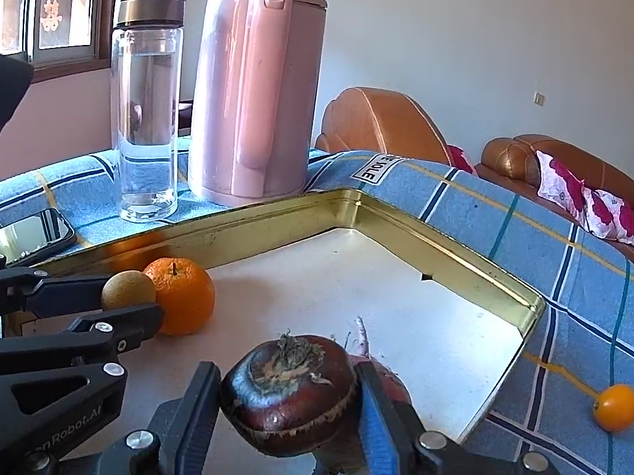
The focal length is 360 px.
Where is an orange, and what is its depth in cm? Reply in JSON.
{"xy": [183, 285], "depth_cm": 18.7}
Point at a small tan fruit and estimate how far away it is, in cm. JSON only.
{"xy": [127, 288], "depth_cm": 16.0}
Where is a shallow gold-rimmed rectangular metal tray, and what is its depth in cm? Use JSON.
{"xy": [449, 320], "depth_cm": 23.3}
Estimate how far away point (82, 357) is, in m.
0.107
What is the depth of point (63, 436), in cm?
7.6
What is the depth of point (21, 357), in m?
0.086
